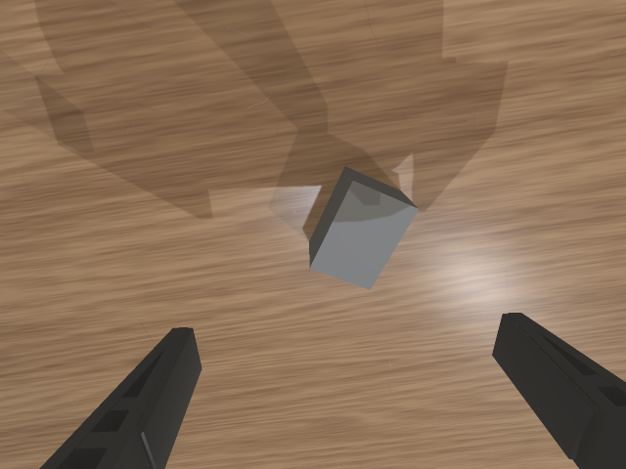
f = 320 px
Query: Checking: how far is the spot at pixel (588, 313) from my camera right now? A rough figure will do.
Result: Roughly 17 centimetres.
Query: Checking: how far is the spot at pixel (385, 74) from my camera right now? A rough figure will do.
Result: Roughly 12 centimetres.
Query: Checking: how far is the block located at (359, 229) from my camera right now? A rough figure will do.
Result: Roughly 12 centimetres.
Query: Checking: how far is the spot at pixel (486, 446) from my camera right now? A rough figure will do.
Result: Roughly 21 centimetres.
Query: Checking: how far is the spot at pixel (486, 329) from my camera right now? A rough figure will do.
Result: Roughly 17 centimetres.
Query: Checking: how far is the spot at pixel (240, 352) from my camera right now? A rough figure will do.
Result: Roughly 18 centimetres.
